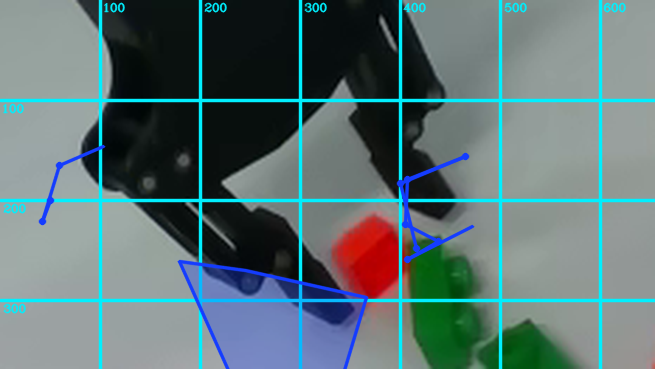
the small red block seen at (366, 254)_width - 0.7 in
